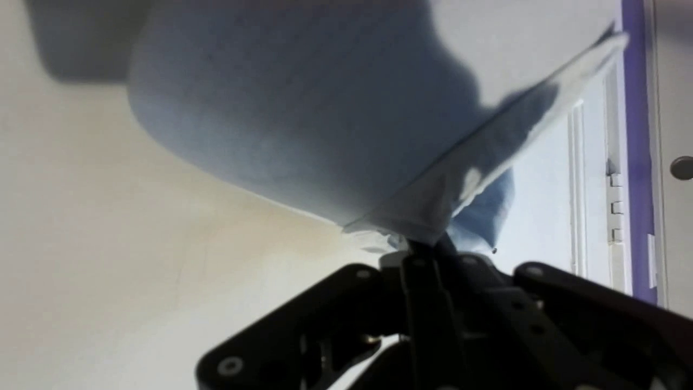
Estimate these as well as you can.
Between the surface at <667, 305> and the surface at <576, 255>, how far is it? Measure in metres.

Roughly 0.659 metres

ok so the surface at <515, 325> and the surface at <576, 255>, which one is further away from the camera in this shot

The surface at <576, 255>

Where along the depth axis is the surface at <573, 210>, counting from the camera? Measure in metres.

Roughly 0.525 metres

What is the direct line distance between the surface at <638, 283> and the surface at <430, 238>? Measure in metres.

Roughly 0.922 metres

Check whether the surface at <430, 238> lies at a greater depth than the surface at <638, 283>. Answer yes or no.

No

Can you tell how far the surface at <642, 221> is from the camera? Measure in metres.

Roughly 0.884 metres

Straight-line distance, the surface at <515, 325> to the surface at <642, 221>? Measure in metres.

Roughly 1.004 metres

